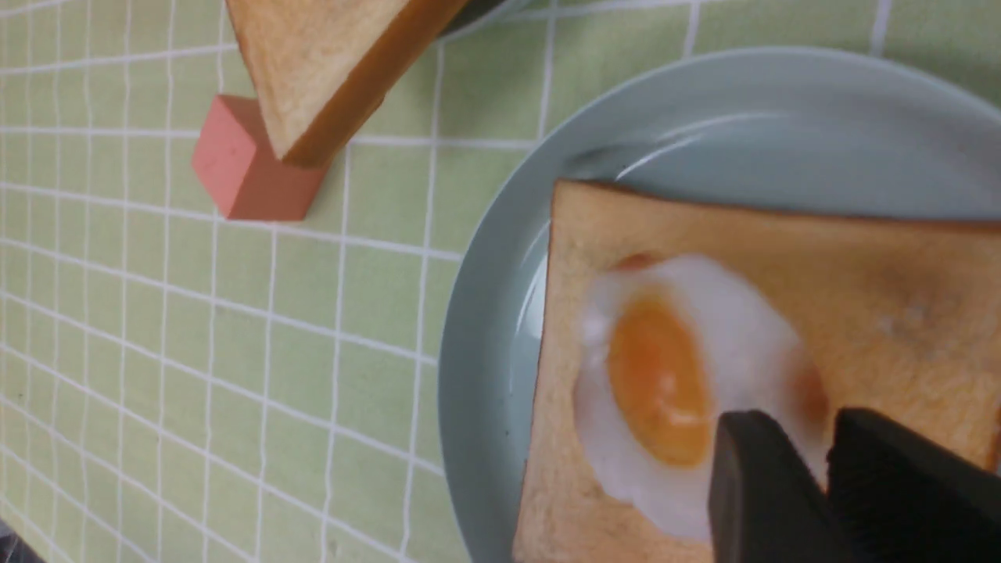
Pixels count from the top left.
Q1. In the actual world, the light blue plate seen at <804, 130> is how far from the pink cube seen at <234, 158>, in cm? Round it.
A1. 21

